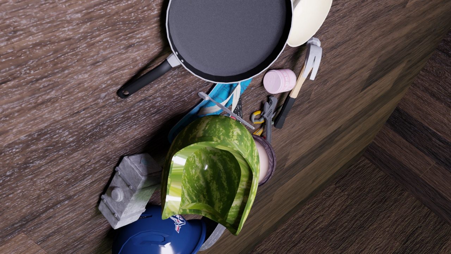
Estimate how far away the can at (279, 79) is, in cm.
92.7
